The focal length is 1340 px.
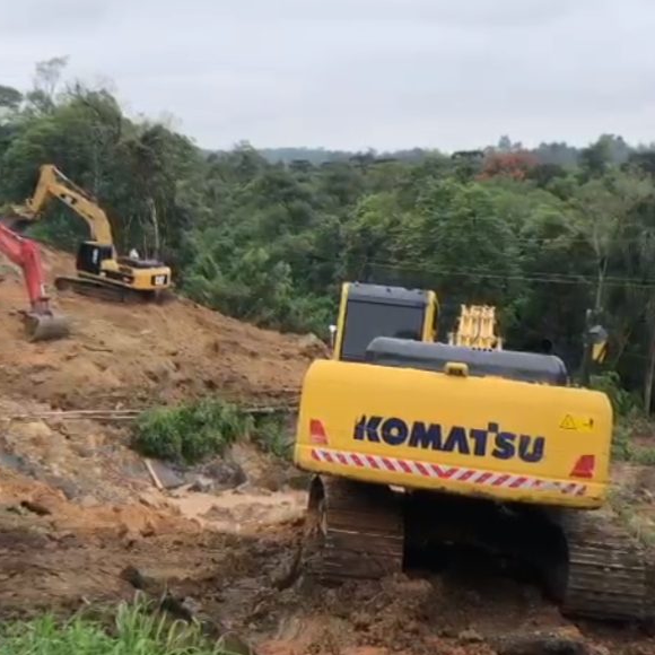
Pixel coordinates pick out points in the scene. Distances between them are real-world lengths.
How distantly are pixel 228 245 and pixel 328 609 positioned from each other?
136ft

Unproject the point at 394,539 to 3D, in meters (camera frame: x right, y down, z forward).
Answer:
(0.46, 1.45, 9.18)

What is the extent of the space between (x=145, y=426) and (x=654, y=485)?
30.5ft

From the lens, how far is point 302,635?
841cm

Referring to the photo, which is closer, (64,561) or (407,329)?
(64,561)

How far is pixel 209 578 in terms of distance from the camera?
10222 mm

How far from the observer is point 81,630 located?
5.95 metres

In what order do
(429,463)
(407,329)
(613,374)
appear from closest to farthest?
1. (429,463)
2. (407,329)
3. (613,374)

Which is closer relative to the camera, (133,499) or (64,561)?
(64,561)

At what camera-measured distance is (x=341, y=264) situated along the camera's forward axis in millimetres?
45348

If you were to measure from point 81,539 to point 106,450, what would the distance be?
7.08 metres

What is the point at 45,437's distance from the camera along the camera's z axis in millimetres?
17929

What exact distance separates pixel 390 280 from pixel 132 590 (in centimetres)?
2732

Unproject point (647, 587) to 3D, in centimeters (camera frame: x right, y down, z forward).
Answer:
(234, 190, 983)

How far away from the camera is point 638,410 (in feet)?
125

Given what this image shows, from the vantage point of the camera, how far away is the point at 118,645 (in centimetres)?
584

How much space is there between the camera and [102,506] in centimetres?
1554

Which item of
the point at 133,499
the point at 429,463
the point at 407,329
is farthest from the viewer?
the point at 133,499

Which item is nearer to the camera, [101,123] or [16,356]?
[16,356]

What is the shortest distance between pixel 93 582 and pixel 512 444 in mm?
2988

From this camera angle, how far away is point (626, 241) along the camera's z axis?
3780 centimetres

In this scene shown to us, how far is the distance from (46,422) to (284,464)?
4.48 meters

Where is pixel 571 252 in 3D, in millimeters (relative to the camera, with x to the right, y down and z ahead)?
(7235, -2222, 39766)
